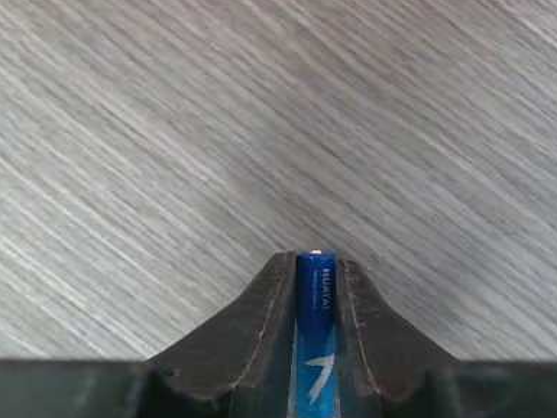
Estimate depth: the surface at (256, 161). A rough figure will do. Say it as you would aloud. Fifteen centimetres
Estimate depth: the surface at (272, 55). A rough figure will do. Say it as you would aloud. Fifteen centimetres
Estimate depth: the surface at (232, 269). A rough figure will do. Say it as you would aloud. Fifteen centimetres
Estimate depth: the surface at (246, 329). A rough figure will do. Say it as you would aloud. Ten centimetres
Estimate depth: the surface at (261, 330). A rough figure will do. Say it as you would aloud. Ten centimetres
Estimate depth: the surface at (41, 141). A rough figure will do. Say it as you would aloud. Sixteen centimetres
Find the real distance, not the image one, between the surface at (246, 329) and the surface at (41, 141). A rough figure will do. Say it as you would aloud. Nine centimetres
